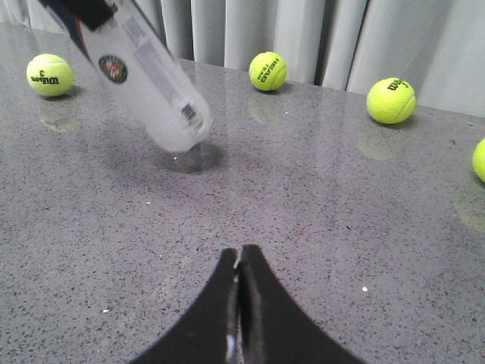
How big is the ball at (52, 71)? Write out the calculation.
True span ~ 6.6 cm
Opposite edges: (35, 89), (65, 60)
Span in the image = sqrt((65 - 35)**2 + (89 - 60)**2) = 42 px
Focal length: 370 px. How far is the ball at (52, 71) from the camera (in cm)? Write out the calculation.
Depth = focal length * true span / span in the image = 370 * 6.6 / 42 = 58.1 cm
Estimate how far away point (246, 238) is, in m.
0.364
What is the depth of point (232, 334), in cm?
7.2
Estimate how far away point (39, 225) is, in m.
0.374
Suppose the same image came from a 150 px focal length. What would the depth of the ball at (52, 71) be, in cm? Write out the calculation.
Depth = focal length * true span / span in the image = 150 * 6.6 / 42 = 23.6 cm
